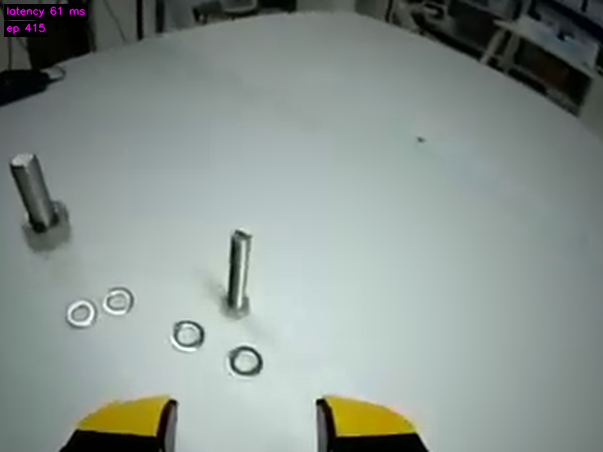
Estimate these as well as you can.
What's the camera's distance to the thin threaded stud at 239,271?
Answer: 184 millimeters
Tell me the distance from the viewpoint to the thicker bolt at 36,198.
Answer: 192 millimeters
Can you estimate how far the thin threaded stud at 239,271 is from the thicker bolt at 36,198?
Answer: 140 millimeters
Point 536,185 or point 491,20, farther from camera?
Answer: Point 491,20
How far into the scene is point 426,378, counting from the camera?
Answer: 198 millimeters
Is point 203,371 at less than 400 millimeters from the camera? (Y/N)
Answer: Y
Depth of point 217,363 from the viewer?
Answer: 184 millimeters
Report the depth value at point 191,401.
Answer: 166 millimeters
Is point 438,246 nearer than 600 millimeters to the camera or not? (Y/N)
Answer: Y
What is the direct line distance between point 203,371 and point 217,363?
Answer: 9 millimeters
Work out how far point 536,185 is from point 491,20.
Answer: 4829 millimeters
